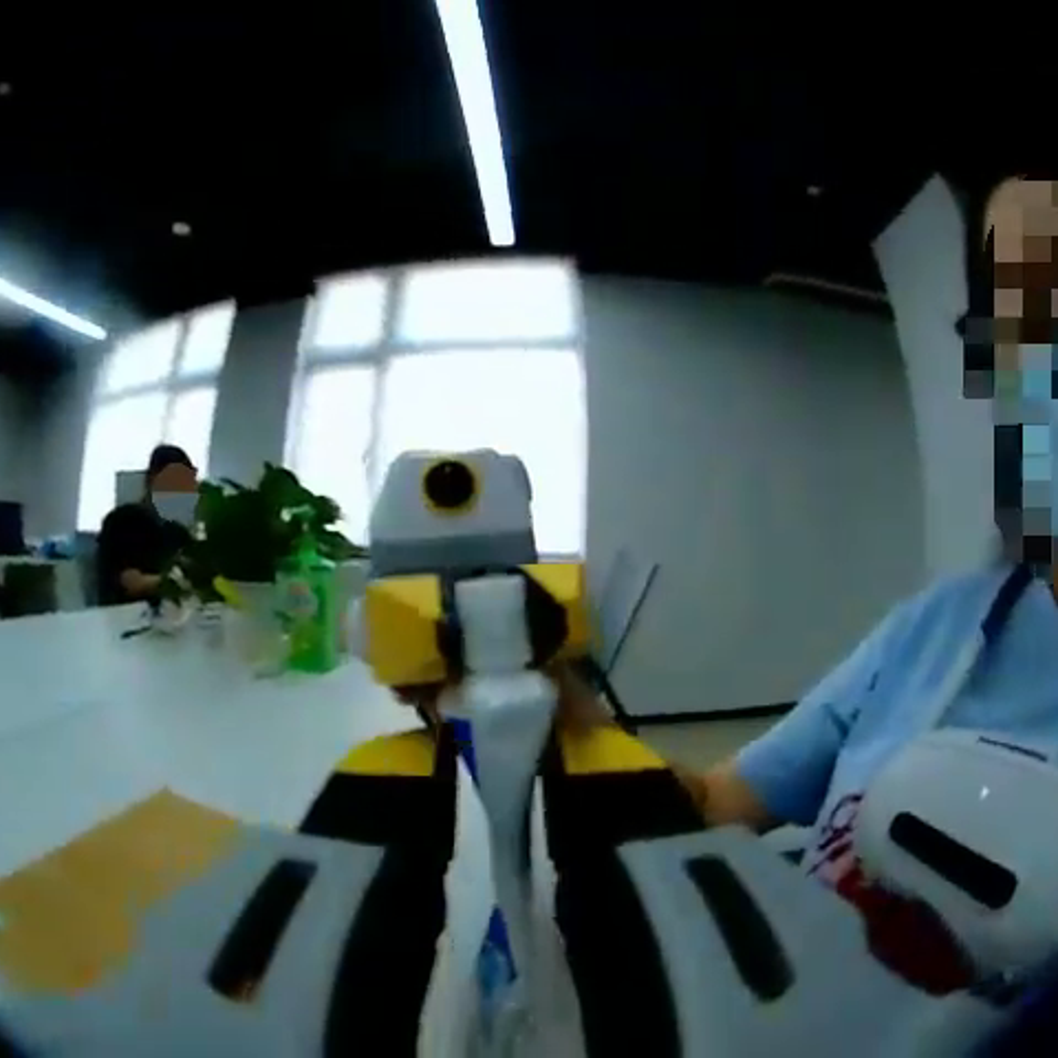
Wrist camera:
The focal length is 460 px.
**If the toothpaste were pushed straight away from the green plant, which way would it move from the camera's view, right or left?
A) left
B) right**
B

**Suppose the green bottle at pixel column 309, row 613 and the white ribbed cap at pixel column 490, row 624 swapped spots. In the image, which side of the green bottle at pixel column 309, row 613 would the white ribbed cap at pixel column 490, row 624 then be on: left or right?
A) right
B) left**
B

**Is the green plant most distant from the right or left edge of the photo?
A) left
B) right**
B

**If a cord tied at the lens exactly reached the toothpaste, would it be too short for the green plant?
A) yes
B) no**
A

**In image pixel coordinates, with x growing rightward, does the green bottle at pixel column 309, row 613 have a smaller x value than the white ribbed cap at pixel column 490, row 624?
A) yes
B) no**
A

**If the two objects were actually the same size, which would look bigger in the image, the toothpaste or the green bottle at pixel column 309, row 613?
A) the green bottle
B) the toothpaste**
B

